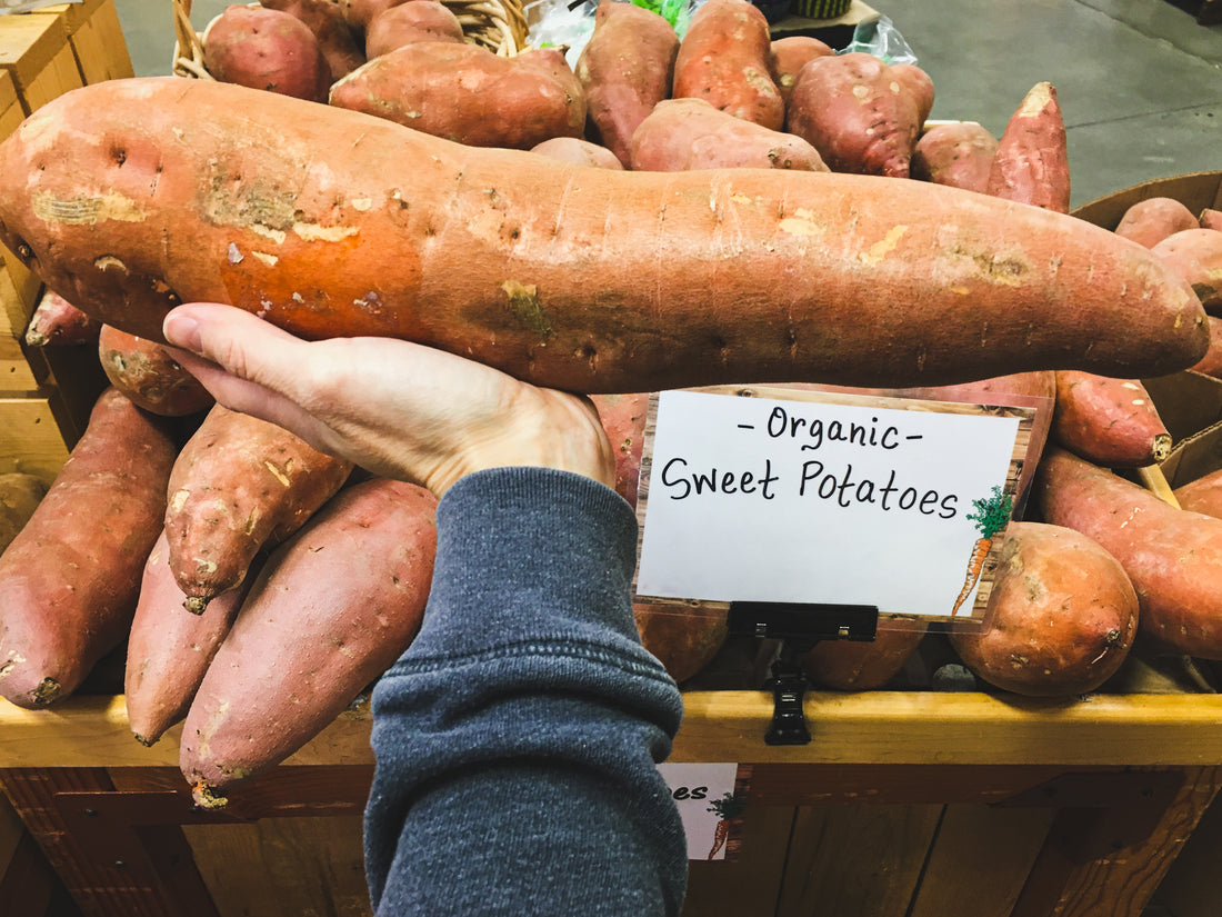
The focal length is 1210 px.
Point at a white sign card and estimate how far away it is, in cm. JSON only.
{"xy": [828, 501], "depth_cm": 50.6}
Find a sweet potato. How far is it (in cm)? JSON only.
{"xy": [312, 633], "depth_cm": 51.4}
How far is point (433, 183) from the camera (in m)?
0.476
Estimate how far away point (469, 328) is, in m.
0.475
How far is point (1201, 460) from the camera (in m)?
0.695
